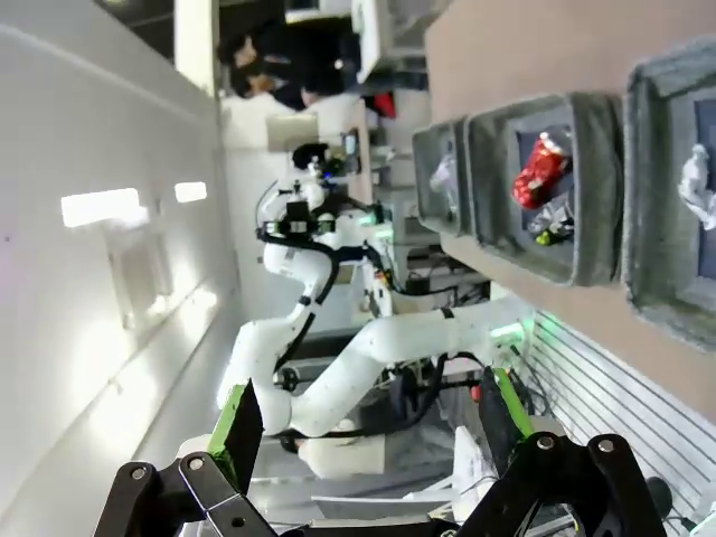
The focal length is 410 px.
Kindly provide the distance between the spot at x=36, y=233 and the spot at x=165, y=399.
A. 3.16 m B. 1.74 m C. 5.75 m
B
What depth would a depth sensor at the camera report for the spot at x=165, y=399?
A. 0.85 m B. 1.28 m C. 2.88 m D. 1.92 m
C
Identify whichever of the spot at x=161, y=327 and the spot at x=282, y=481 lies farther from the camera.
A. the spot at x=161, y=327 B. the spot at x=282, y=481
B
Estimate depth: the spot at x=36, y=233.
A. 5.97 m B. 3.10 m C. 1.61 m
C
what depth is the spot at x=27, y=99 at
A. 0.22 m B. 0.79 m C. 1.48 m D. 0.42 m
C
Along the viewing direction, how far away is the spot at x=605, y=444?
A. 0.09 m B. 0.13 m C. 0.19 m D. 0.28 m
A
